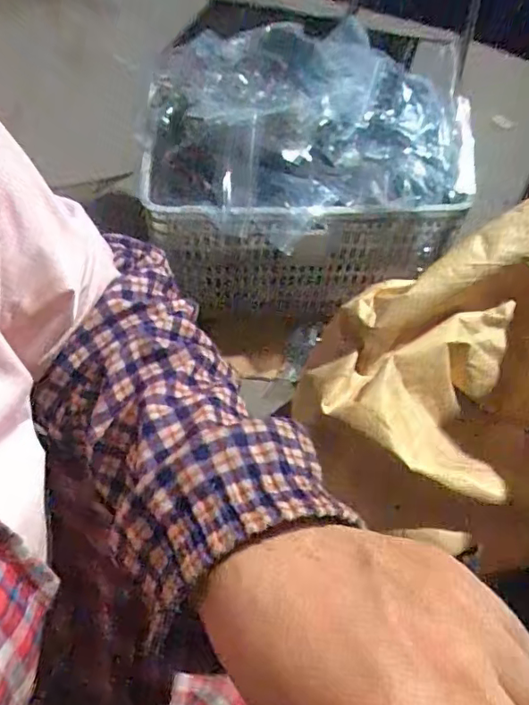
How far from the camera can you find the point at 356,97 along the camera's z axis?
0.873m

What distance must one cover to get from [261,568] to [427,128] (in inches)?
36.26

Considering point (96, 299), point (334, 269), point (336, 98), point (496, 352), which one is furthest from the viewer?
point (334, 269)

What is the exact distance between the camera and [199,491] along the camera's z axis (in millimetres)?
199

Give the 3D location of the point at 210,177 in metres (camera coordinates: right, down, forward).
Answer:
(-0.100, -0.324, 1.018)

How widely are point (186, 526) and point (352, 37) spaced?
37.01 inches

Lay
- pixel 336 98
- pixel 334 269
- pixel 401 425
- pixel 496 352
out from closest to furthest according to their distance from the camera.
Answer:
pixel 401 425, pixel 496 352, pixel 336 98, pixel 334 269

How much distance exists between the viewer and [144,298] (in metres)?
0.302

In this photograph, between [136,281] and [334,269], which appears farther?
[334,269]

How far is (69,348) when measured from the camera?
287 millimetres

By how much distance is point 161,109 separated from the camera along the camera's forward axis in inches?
41.94

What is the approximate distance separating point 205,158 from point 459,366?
65.3 cm

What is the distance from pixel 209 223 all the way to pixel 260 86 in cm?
24.5

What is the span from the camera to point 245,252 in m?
1.046

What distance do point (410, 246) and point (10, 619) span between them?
954 mm

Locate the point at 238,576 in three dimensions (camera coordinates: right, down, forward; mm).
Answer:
(-9, 73, 181)

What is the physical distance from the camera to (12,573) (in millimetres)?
204

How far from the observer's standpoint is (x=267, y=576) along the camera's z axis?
7.10 inches

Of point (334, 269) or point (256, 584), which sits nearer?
point (256, 584)

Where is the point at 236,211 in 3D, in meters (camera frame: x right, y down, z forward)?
(-0.049, -0.243, 0.954)

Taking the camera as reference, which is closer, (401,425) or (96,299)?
(96,299)

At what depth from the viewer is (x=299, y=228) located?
0.970 metres

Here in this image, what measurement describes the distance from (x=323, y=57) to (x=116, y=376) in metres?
0.843
